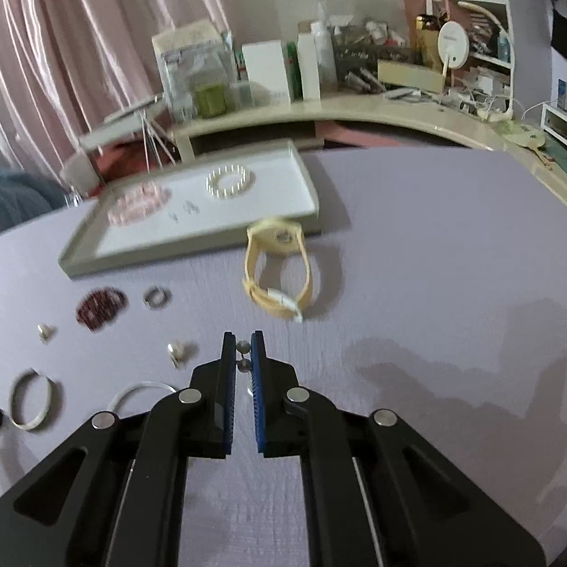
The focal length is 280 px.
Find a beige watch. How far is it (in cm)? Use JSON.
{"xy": [270, 235], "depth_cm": 23.1}
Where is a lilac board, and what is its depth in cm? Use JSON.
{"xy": [461, 308], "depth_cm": 16.9}
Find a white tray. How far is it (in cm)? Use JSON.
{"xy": [283, 190], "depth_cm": 32.5}
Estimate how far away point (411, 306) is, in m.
0.184
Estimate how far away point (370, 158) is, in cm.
34.9
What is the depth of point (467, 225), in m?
0.223
